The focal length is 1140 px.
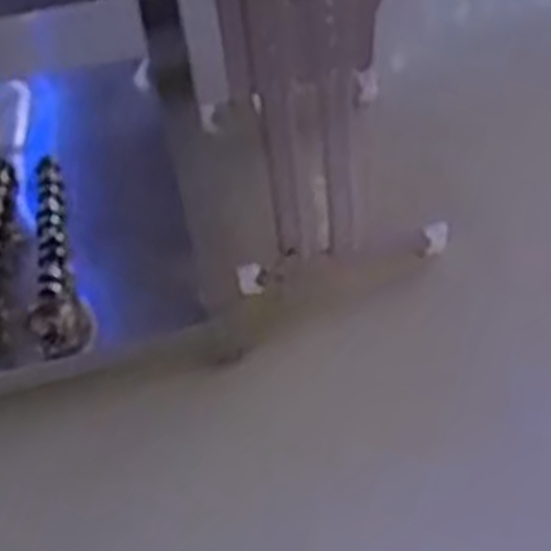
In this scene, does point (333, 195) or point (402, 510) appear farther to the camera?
point (402, 510)

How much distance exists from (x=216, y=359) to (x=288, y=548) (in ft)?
1.795

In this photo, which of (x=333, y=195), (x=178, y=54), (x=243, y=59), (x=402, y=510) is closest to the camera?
(x=178, y=54)

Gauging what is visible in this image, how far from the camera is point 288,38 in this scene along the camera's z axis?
1.597 m

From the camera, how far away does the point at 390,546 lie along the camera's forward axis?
87.43 inches

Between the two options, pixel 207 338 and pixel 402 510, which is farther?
pixel 402 510

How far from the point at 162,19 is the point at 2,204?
62.1cm

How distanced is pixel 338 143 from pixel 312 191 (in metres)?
0.088

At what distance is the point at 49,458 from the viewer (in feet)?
6.438

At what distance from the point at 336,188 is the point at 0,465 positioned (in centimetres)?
71.9

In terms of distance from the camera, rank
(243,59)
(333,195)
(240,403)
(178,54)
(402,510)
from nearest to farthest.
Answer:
(178,54), (243,59), (333,195), (240,403), (402,510)

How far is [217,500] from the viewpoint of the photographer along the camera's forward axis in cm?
206.2

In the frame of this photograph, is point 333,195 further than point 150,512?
No

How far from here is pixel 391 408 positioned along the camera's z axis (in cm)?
208.9

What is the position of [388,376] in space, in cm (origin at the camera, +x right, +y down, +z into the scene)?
(20.4, 18.1, 205.0)

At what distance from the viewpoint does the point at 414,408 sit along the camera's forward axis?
2115 mm

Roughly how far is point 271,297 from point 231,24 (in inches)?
18.60

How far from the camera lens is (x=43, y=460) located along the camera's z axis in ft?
6.439

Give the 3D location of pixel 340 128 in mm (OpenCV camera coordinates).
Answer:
(99, -226, 1740)

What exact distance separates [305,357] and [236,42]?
601 mm

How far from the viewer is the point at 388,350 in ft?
6.611

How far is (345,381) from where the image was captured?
2.028m

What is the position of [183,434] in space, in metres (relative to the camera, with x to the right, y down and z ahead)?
(-0.158, 0.276, 2.016)
